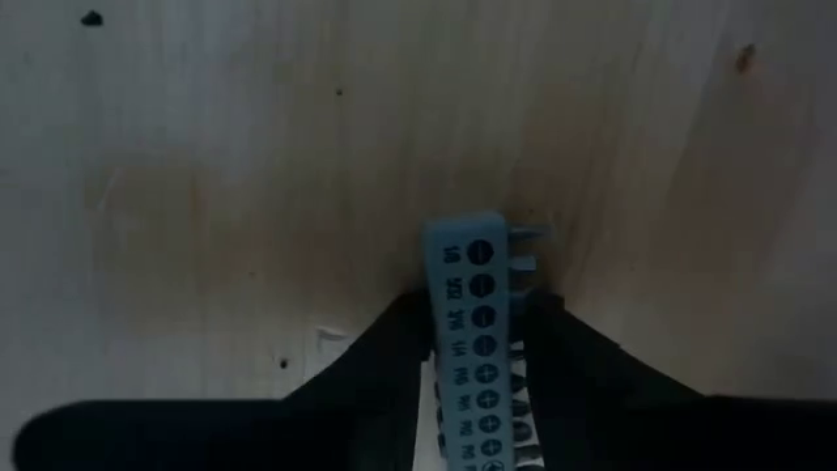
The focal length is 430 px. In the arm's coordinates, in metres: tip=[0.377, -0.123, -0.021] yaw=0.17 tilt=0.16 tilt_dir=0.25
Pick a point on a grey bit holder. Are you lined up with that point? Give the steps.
Grey bit holder: pixel (480, 334)
Where the gripper would land: (465, 310)
Gap right in the picture ≈ 0.000 m
Gap up in the picture ≈ 0.001 m
Picture right, in the arm's axes = (cos(yaw), sin(yaw)) = (cos(0.17), sin(0.17)) = (0.986, 0.169)
Picture up, in the arm's axes = (-sin(yaw), cos(yaw)) = (-0.169, 0.986)
Move = gap right · picture right + gap up · picture up = 0.000 · (0.986, 0.169) + 0.001 · (-0.169, 0.986) = (0.000, 0.001) m
Target = tip + move = (0.377, -0.123) + (0.000, 0.001) = (0.377, -0.122) m
Length of the move = √(0.000² + 0.001²) = 0.001 m
Lined up (within 0.02 m)? 0.001 < 0.02, so yes
